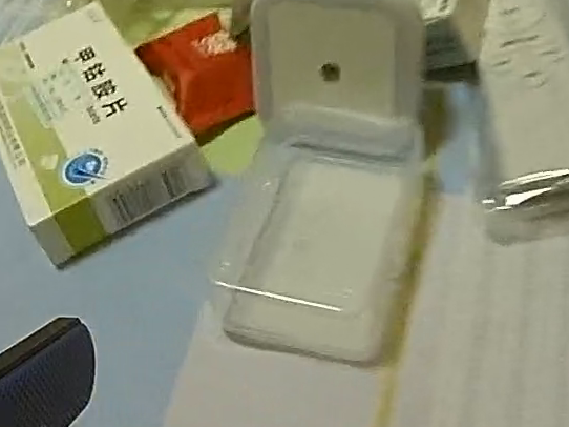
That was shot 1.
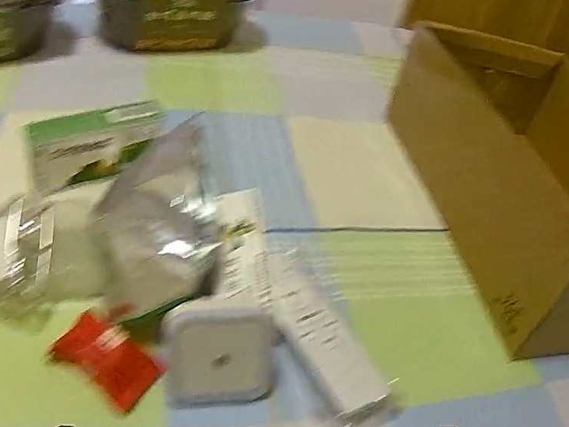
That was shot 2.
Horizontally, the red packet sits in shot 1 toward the left.
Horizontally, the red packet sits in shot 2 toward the left.
